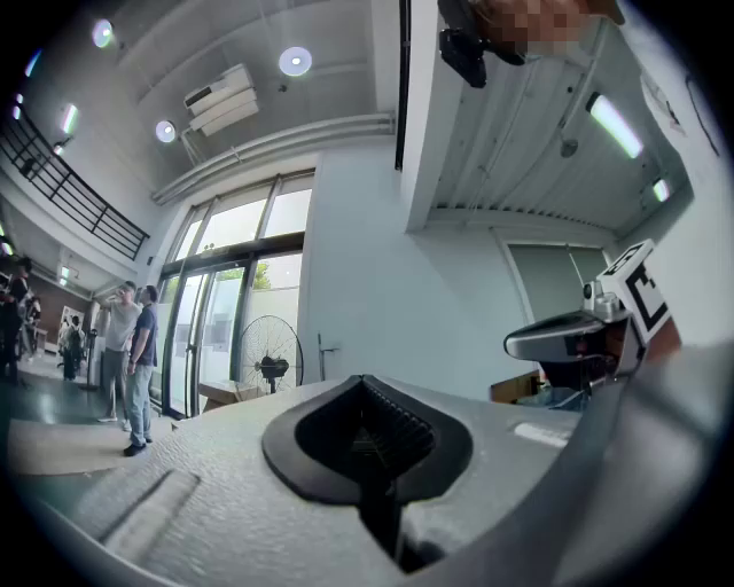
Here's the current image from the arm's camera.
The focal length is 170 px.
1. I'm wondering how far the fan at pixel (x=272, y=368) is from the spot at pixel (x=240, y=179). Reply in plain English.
15.1 feet or so.
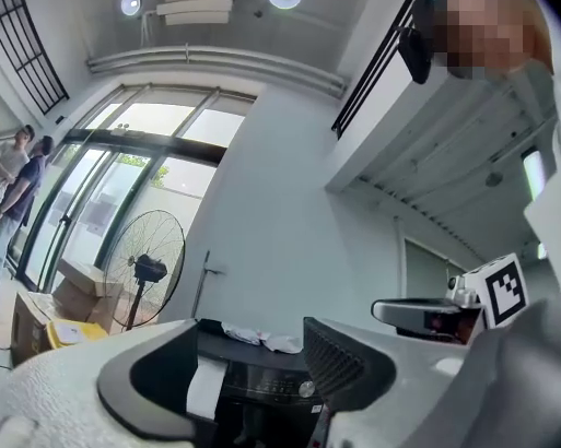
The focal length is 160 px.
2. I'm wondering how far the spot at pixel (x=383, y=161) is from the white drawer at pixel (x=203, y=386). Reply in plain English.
7.6 feet or so.
